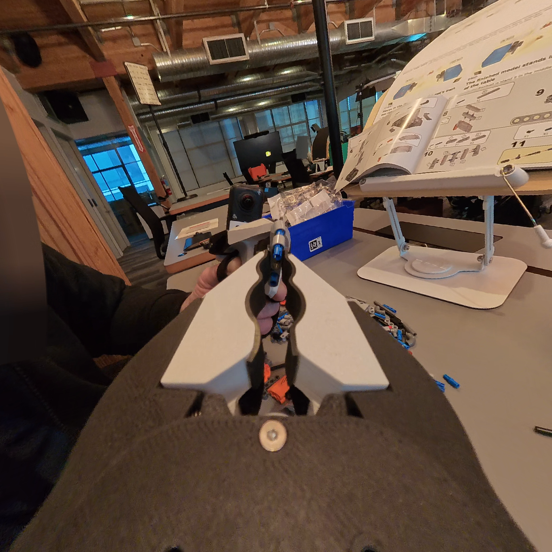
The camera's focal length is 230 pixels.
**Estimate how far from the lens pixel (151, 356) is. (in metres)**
Somewhere near 0.071 m.

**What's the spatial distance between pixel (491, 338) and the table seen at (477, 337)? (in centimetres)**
Best guess: 1.3 cm.

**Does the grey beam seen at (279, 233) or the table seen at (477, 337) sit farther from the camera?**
The table sits farther back.

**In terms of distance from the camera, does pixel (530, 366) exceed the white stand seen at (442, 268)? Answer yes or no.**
No

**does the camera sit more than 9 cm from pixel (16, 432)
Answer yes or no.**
Yes

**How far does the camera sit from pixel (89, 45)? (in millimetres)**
I'd estimate 3338 mm.

